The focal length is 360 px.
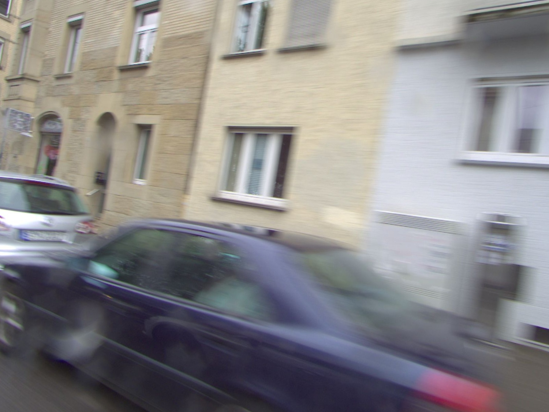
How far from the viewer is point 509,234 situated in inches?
187

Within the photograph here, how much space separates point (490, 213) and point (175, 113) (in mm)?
7481

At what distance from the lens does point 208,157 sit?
857 cm

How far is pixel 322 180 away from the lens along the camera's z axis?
6.87 metres

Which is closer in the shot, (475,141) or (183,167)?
(475,141)

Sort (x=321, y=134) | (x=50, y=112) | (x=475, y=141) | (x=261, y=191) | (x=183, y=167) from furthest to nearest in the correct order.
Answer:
1. (x=50, y=112)
2. (x=183, y=167)
3. (x=261, y=191)
4. (x=321, y=134)
5. (x=475, y=141)

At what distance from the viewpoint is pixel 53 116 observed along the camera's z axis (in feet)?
43.4

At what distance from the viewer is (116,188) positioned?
10.4m

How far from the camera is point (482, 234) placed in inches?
207

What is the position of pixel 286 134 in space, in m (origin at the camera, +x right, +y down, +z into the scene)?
(0.25, -1.44, 7.63)

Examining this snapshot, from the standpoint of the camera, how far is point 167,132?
31.0 ft

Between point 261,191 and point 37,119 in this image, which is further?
point 37,119

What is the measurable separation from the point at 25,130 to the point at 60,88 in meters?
2.14

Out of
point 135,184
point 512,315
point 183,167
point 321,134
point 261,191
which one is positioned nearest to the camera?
point 512,315

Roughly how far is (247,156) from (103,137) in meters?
5.94

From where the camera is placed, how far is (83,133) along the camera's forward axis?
1168 cm

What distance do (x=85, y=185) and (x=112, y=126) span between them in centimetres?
198

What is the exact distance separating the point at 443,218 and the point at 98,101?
10.4 metres

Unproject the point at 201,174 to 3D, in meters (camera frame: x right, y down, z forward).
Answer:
(-1.72, -0.71, 8.63)

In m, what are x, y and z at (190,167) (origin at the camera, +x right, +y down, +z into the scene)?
(-2.05, -0.91, 8.96)

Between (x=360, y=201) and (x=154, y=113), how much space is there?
626 cm

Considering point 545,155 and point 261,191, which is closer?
point 545,155

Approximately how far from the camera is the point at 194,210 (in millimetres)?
8667
